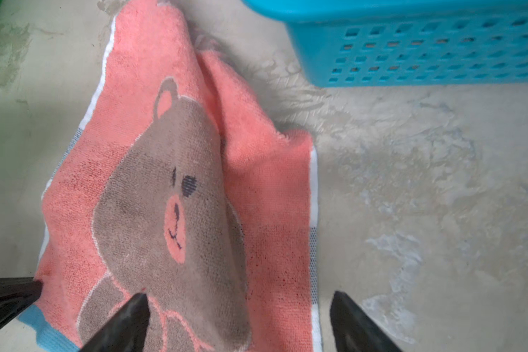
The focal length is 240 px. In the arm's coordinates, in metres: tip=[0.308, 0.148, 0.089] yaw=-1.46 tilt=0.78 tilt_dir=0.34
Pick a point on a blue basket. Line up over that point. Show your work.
Blue basket: at (345, 28)
Going straight down, the gripper lands at: (260, 284)
Error right in the picture ≈ 0.052 m
Error up in the picture ≈ 0.110 m
Picture right, in the arm's axes = (cos(yaw), sin(yaw)) = (cos(-1.46), sin(-1.46)) = (0.111, -0.994)
Picture up, in the arm's axes = (-sin(yaw), cos(yaw)) = (0.994, 0.111)
Move = error right × picture right + error up × picture up = 0.052 × (0.111, -0.994) + 0.110 × (0.994, 0.111) = (0.115, -0.039) m
Goal = tip + move = (0.308, 0.148) + (0.115, -0.039) = (0.423, 0.109) m
Length of the move = √(0.115² + (-0.039)²) = 0.121 m
Lined up before moving (within 0.02 m)? 0.121 ≥ 0.02, so no
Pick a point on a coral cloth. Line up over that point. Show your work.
Coral cloth: at (180, 193)
Going straight down, the gripper lands at: (260, 284)
Error right in the picture ≈ -0.045 m
Error up in the picture ≈ 0.053 m
Picture right, in the arm's axes = (cos(yaw), sin(yaw)) = (cos(-1.46), sin(-1.46)) = (0.111, -0.994)
Picture up, in the arm's axes = (-sin(yaw), cos(yaw)) = (0.994, 0.111)
Move = error right × picture right + error up × picture up = -0.045 × (0.111, -0.994) + 0.053 × (0.994, 0.111) = (0.048, 0.051) m
Goal = tip + move = (0.308, 0.148) + (0.048, 0.051) = (0.356, 0.199) m
Length of the move = √(0.048² + 0.051²) = 0.070 m
Lined up before moving (within 0.02 m)? 0.070 ≥ 0.02, so no
